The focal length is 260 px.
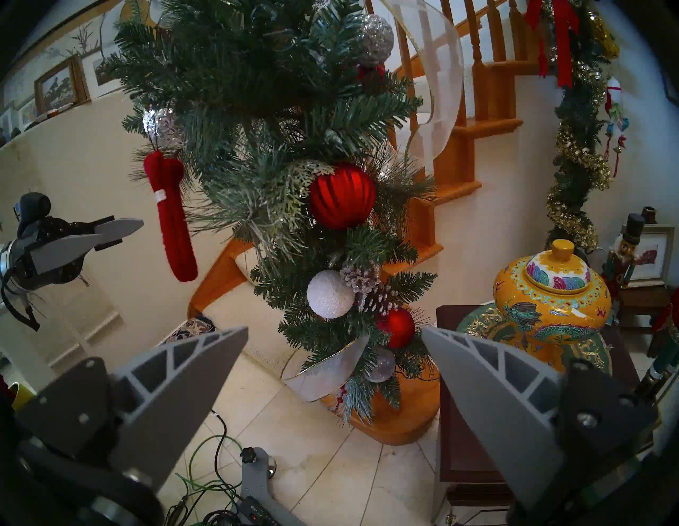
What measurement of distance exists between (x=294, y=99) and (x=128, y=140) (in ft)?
4.82

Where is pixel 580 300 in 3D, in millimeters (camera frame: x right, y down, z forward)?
(276, 45, 244)

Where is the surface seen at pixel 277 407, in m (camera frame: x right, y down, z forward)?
(-0.265, 0.676, 1.135)

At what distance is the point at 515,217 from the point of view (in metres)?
0.95

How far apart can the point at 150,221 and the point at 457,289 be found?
5.337ft

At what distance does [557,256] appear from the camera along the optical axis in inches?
10.57

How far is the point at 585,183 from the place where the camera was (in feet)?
2.23

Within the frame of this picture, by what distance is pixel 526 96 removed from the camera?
73.6 centimetres

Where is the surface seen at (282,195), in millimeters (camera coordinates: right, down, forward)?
(-49, -60, 237)

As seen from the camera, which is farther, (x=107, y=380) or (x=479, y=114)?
(x=479, y=114)

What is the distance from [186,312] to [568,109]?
6.982 ft

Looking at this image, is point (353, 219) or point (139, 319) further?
point (139, 319)

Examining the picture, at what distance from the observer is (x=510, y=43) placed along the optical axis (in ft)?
2.28

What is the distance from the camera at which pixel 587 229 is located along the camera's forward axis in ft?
2.39

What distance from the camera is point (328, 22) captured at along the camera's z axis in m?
0.20

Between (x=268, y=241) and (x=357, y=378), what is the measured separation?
1.311 feet

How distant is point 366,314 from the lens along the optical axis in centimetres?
36.2

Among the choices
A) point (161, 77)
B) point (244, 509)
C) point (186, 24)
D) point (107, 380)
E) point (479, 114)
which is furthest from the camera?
point (479, 114)

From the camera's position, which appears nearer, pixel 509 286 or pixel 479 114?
pixel 509 286

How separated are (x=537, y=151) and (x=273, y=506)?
1.53 meters

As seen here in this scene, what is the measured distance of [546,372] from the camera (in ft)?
0.20

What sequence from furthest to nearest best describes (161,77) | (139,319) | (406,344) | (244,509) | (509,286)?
1. (139,319)
2. (244,509)
3. (406,344)
4. (509,286)
5. (161,77)

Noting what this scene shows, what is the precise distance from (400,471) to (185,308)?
1.53 metres
